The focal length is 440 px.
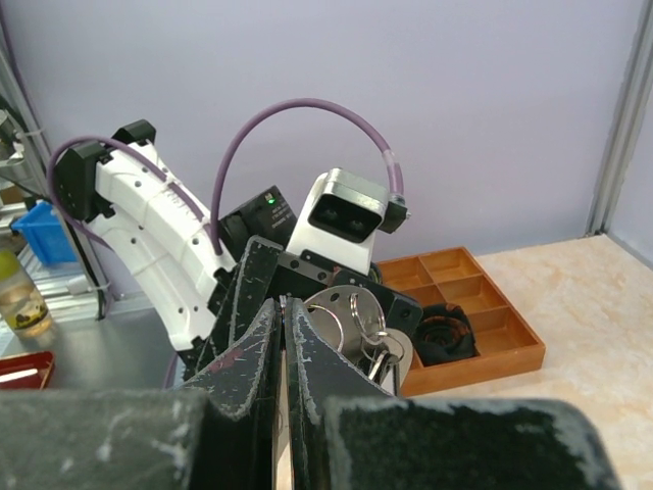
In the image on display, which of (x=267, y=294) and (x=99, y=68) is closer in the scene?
(x=267, y=294)

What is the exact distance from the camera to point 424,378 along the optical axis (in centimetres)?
61.1

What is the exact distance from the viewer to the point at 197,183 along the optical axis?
2.552ft

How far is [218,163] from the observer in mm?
766

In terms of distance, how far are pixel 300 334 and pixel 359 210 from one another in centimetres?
17.5

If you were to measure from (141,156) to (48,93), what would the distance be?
0.358 metres

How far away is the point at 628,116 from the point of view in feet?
2.696

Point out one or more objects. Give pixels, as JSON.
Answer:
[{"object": "keyring", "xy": [325, 309]}]

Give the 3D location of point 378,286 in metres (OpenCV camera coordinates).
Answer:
(0.033, 0.027, 0.294)

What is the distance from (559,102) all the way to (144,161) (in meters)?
0.724

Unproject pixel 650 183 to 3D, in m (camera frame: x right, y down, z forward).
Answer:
(0.580, -0.111, 0.825)

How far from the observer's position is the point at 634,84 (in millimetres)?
793

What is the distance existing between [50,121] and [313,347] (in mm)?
765

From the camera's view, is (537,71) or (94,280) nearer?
(537,71)

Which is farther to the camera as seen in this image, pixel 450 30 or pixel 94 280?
pixel 94 280

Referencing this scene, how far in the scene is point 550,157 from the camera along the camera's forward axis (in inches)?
34.15

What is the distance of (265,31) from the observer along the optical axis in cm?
66.8

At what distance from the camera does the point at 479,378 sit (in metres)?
0.632
